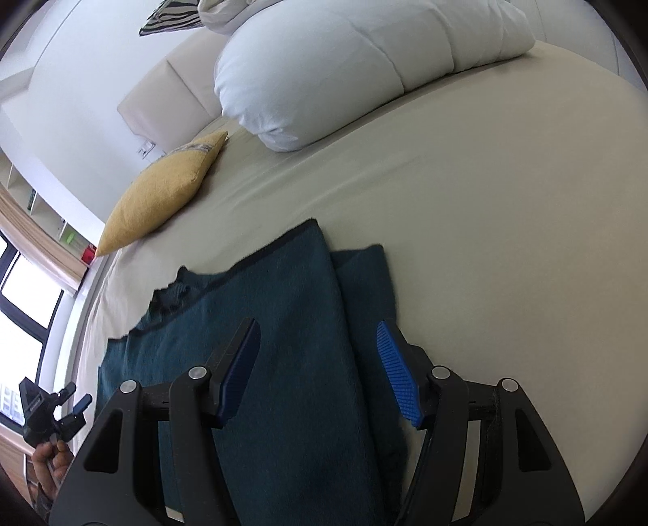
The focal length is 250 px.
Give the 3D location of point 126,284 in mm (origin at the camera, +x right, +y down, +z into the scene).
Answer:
(-455, 52, 464)

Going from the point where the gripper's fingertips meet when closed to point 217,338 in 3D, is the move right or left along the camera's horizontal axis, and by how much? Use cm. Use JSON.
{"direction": "left", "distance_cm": 9.5}

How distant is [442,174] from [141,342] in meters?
0.426

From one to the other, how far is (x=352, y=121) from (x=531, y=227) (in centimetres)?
29.2

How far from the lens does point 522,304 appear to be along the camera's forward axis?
0.110 metres

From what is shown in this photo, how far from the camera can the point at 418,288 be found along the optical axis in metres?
0.152

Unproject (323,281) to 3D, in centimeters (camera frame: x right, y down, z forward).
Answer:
(0.4, 1.4, 18.9)

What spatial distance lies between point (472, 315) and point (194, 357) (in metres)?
0.239

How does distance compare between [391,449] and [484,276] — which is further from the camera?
[484,276]

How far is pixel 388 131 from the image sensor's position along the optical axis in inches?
10.37

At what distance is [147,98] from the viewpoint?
48.78 inches

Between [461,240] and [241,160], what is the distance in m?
0.501

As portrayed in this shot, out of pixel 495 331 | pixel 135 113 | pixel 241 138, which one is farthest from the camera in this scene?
pixel 135 113

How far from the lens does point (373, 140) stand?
268mm

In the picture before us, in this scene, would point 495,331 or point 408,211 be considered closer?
point 495,331

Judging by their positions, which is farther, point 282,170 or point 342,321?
point 282,170

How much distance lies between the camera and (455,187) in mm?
177

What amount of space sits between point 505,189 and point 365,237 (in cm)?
12.7

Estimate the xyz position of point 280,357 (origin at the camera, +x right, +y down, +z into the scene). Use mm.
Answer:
(-27, 68, 169)

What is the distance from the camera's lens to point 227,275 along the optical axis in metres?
0.260

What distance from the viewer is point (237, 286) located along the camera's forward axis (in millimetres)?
240

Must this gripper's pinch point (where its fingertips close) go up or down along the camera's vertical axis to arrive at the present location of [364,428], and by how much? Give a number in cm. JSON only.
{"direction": "down", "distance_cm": 5.6}

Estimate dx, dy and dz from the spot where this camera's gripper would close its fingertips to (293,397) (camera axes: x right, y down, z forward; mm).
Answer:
(-18, 53, 18)

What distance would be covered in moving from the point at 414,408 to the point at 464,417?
1.7cm

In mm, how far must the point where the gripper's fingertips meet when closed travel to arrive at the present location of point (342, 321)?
36

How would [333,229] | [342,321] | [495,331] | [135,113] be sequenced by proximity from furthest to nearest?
[135,113] → [333,229] → [342,321] → [495,331]

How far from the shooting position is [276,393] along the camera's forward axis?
0.154 meters
